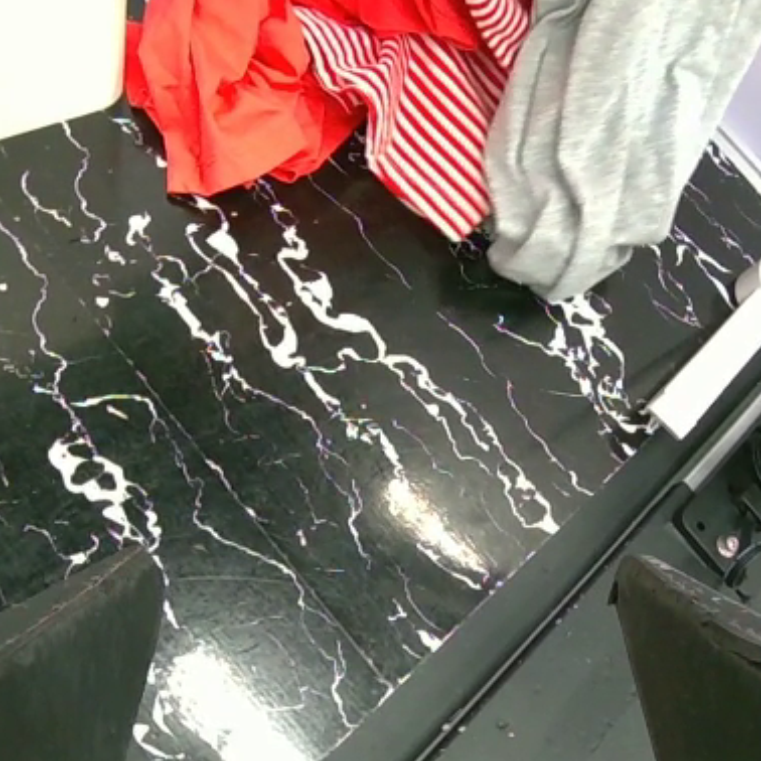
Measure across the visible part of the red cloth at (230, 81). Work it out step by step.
True size ≈ 9.9 cm
Edge pixels: (151, 116), (306, 48)
Size in the image = sqrt((306 - 151)^2 + (116 - 48)^2) = 169 px
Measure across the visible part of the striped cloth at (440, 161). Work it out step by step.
True size ≈ 12.1 cm
Edge pixels: (416, 35), (455, 239)
Size in the image = sqrt((455 - 416)^2 + (239 - 35)^2) = 208 px
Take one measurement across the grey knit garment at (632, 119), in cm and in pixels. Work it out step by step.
True size ≈ 11.5 cm
Edge pixels: (517, 62), (701, 153)
Size in the image = sqrt((701 - 517)^2 + (153 - 62)^2) = 205 px
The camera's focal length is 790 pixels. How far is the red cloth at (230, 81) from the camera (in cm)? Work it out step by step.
Distance = focal length * true size / size in the image = 790 * 9.9 / 169 = 46.3 cm
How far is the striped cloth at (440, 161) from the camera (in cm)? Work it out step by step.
Distance = focal length * true size / size in the image = 790 * 12.1 / 208 = 46.0 cm
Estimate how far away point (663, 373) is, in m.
0.54
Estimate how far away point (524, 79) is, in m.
0.44
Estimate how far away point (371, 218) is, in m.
0.50
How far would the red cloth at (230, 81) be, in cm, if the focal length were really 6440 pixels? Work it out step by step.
Distance = focal length * true size / size in the image = 6440 * 9.9 / 169 = 377.3 cm
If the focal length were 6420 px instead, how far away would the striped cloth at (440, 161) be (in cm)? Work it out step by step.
Distance = focal length * true size / size in the image = 6420 * 12.1 / 208 = 373.5 cm
